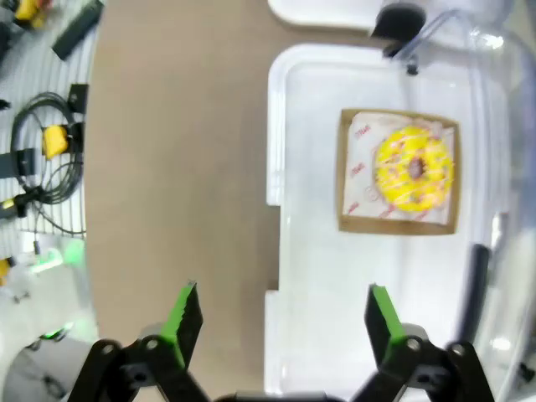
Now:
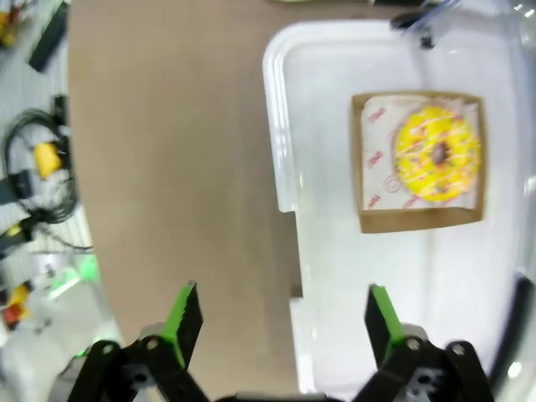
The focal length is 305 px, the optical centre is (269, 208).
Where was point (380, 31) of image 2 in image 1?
[373, 57]
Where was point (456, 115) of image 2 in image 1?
[434, 135]
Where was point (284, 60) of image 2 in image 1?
[287, 75]
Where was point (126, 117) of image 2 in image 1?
[140, 106]
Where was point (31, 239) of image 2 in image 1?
[23, 215]
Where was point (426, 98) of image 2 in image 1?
[408, 119]
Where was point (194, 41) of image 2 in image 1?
[212, 49]
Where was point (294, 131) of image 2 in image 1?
[288, 139]
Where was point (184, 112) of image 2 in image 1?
[194, 108]
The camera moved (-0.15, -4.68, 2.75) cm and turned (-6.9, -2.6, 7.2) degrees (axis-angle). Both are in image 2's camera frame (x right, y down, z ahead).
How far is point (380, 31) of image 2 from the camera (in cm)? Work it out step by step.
Same point in image 1: (373, 57)
Lens distortion: too large to triangulate
Depth ≈ 24.5 cm
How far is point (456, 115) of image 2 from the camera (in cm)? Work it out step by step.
Same point in image 1: (434, 135)
Lens distortion: too large to triangulate
Depth ≈ 24.7 cm
